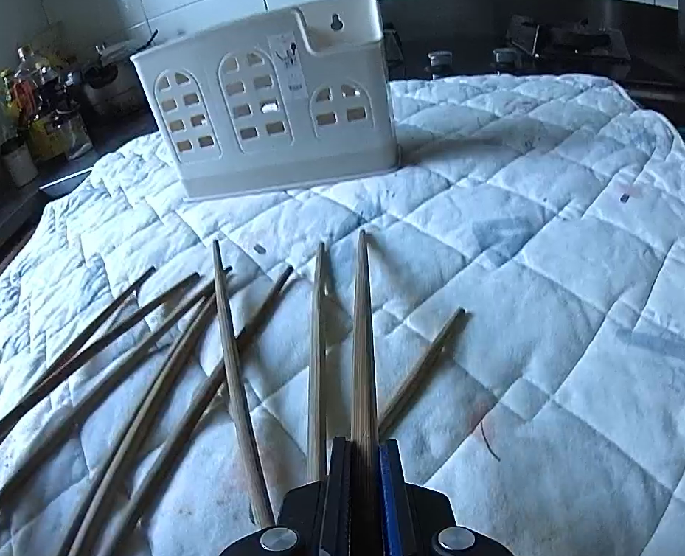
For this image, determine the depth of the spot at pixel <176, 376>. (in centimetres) roughly 22 centimetres
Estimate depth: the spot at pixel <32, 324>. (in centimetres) roughly 30 centimetres
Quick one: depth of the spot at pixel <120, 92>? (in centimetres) roughly 94 centimetres
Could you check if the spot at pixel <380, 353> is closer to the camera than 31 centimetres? yes
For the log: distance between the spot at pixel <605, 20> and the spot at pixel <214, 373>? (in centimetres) roughly 118 centimetres
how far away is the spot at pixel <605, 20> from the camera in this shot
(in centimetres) roughly 85 centimetres
